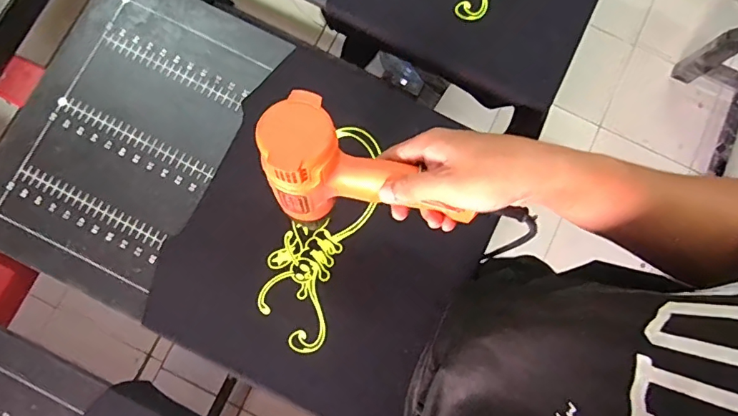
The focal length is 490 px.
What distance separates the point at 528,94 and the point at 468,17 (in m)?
0.13

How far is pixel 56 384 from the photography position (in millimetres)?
551

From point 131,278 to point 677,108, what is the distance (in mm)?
1971

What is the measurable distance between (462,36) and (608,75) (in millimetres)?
1449

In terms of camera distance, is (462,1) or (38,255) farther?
(462,1)

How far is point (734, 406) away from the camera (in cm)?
23.2

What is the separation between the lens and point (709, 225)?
39.1 centimetres

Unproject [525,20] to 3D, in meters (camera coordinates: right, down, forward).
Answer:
(0.212, -0.256, 0.697)

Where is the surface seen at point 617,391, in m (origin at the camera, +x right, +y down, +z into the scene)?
(0.139, 0.104, 0.287)

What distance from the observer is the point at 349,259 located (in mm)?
603

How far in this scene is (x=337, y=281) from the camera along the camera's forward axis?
60.0 cm

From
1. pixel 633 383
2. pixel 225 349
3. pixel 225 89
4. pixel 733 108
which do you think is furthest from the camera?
pixel 733 108

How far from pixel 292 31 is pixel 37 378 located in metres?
0.58

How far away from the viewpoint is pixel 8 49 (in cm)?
63.0

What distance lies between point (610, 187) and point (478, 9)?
404 mm

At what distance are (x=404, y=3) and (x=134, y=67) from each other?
369mm

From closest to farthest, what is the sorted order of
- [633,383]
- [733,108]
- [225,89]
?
1. [633,383]
2. [225,89]
3. [733,108]

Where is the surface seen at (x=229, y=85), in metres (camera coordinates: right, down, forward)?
(-0.183, -0.159, 0.628)

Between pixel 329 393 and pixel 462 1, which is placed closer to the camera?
pixel 329 393

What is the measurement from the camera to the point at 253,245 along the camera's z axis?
595mm

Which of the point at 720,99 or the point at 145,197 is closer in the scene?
the point at 145,197

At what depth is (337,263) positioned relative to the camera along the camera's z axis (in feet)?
1.97

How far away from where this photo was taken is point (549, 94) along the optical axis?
2.206 feet
